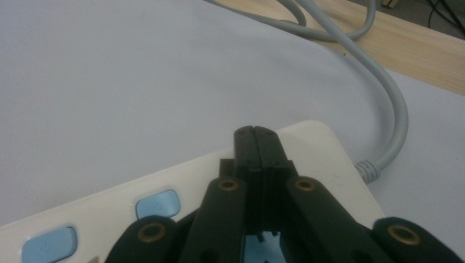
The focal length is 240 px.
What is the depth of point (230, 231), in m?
0.054
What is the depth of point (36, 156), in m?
0.137
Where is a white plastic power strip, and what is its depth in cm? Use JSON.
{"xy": [99, 215], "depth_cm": 9.9}
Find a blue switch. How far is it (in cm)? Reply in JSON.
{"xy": [160, 205], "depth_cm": 10.2}
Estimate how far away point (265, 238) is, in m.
0.079
